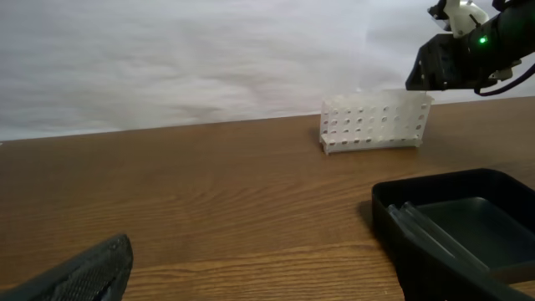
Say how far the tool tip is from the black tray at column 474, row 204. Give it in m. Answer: 0.387 metres
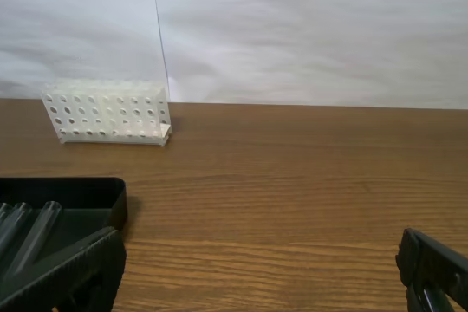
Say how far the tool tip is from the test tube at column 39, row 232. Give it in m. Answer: 0.331 metres
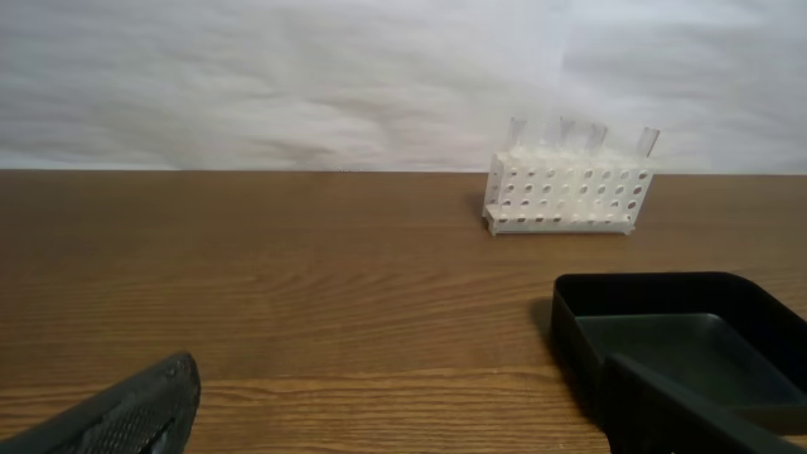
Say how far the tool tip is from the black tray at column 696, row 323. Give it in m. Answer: 0.390 metres
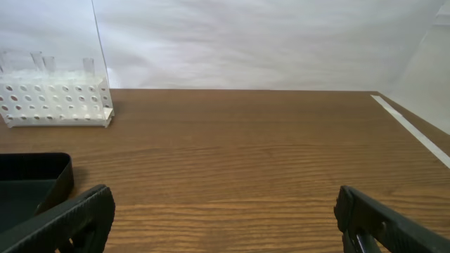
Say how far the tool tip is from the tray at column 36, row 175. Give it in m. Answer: 0.342 metres
